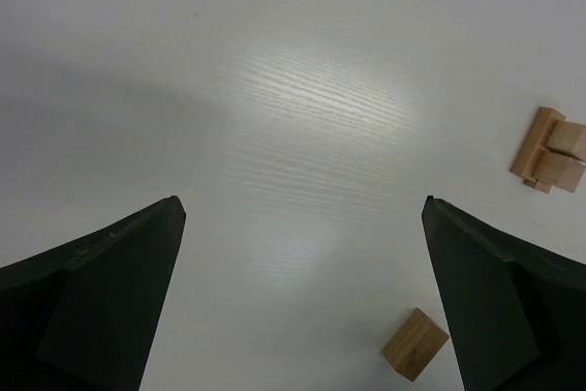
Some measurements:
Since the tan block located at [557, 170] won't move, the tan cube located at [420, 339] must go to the right in the image to meet it.
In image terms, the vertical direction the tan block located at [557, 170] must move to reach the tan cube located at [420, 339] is down.
